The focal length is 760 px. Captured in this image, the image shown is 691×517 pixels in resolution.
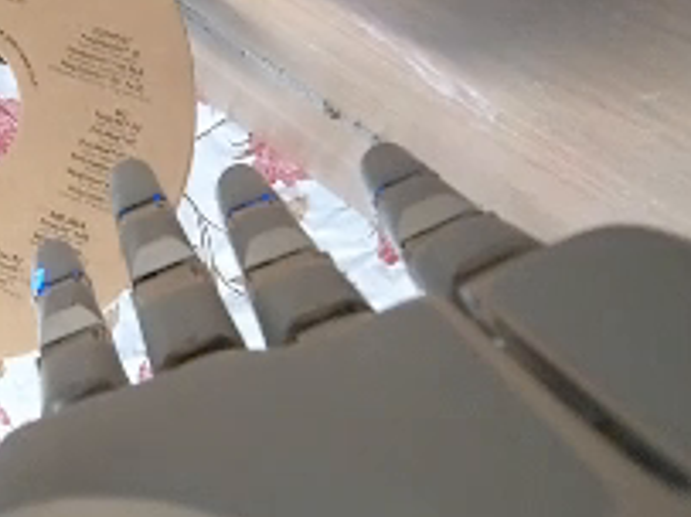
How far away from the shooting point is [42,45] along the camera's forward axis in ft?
0.928

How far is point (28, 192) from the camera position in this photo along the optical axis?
0.937ft

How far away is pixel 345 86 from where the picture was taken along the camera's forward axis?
1.017 feet

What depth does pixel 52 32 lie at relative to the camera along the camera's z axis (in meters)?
0.283

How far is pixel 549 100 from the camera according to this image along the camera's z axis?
0.679 ft

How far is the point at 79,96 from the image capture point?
0.943 ft

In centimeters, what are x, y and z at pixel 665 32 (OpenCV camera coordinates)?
(4.8, -3.5, 15.2)

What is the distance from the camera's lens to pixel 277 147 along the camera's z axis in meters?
0.600

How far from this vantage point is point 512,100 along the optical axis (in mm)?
220

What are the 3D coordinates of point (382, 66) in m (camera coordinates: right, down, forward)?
(0.010, -0.057, 0.260)

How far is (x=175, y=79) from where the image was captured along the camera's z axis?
0.964ft
